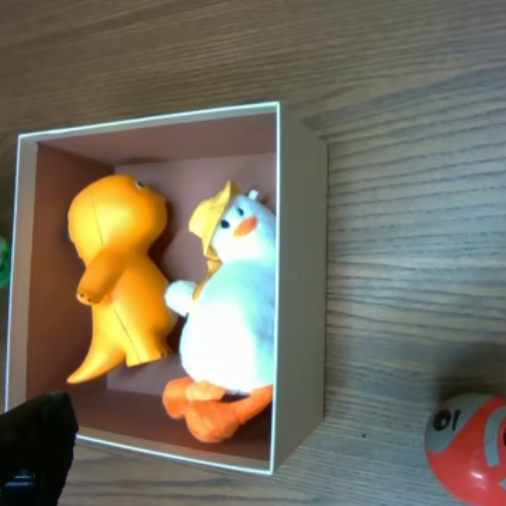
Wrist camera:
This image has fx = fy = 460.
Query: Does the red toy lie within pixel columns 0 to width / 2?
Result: no
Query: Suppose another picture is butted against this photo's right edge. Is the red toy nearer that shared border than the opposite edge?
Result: yes
